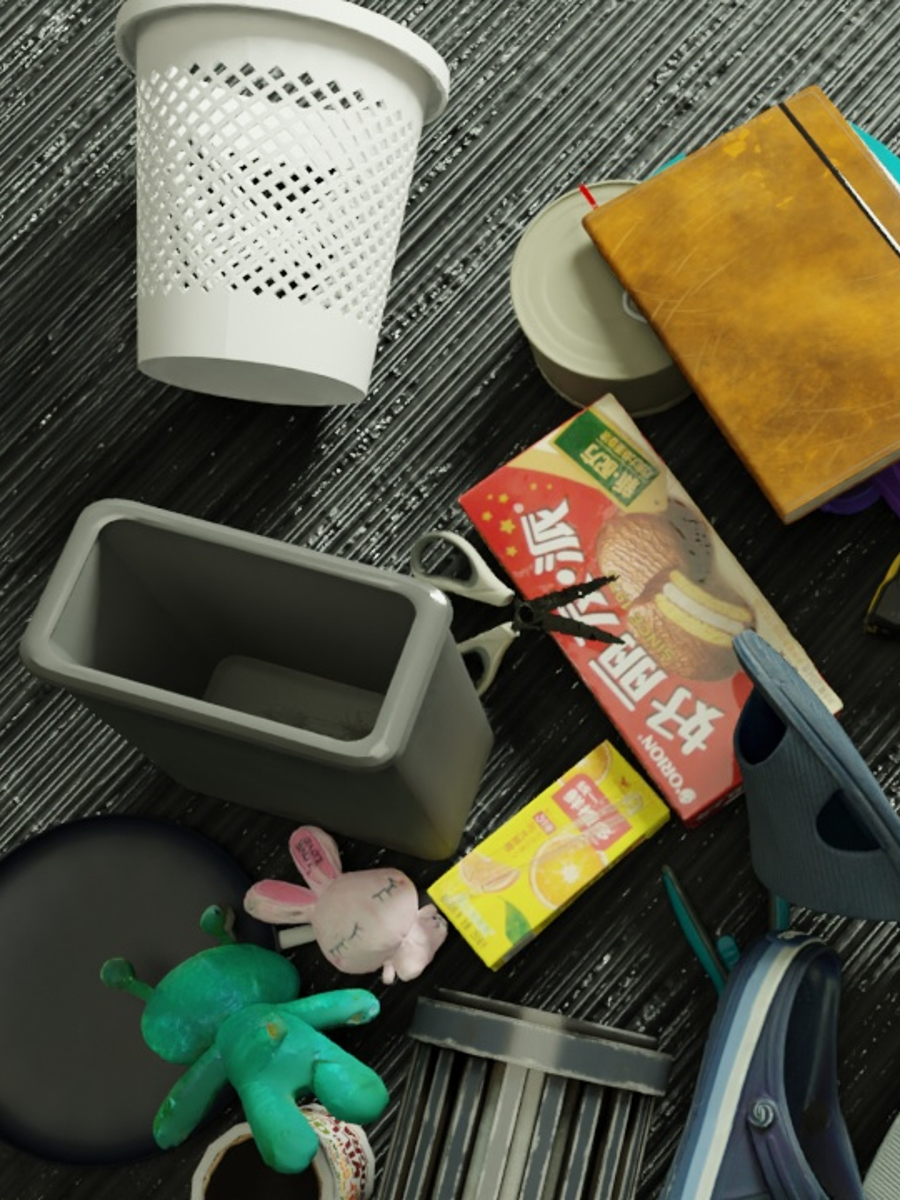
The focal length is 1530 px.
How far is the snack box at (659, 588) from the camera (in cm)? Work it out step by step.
Endpoints: (503, 464), (736, 792)
Real size ≈ 23.6 cm
Size in the image = √((736 - 503)² + (792 - 464)²) = 402 px
Distance from the camera = focal length · real size / size in the image = 1530 · 23.6 / 402 = 89.8 cm
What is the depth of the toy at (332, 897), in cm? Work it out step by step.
Endpoints: (259, 880), (417, 978)
Real size ≈ 10.4 cm
Size in the image = √((417 - 259)² + (978 - 880)²) = 186 px
Distance from the camera = focal length · real size / size in the image = 1530 · 10.4 / 186 = 85.5 cm
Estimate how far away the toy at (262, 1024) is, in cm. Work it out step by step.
Endpoints: (102, 966), (386, 1103)
Real size ≈ 16.7 cm
Size in the image = √((386 - 102)² + (1103 - 966)²) = 315 px
Distance from the camera = focal length · real size / size in the image = 1530 · 16.7 / 315 = 81.1 cm
